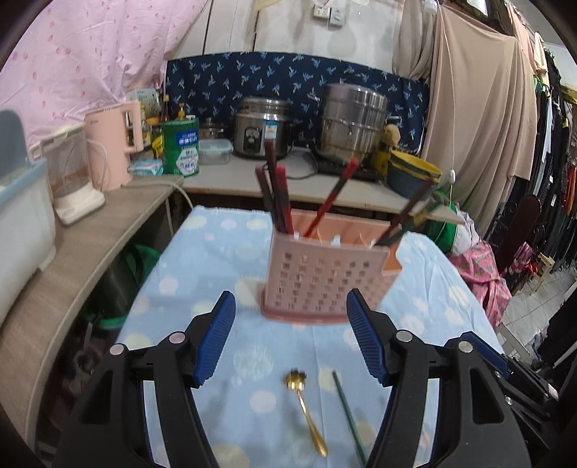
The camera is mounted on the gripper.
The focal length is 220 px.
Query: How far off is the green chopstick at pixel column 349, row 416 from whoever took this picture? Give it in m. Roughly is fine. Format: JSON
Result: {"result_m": 0.19}
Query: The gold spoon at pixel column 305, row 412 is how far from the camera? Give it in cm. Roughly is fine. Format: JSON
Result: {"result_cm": 20}
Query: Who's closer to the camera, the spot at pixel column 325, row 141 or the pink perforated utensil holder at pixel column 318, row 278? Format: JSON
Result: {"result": "pink perforated utensil holder at pixel column 318, row 278"}
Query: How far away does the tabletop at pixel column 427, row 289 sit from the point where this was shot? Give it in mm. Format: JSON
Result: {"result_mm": 396}
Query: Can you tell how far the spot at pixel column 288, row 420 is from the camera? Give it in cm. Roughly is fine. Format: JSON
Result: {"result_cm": 19}
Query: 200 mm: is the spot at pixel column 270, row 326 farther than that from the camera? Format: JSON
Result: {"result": true}
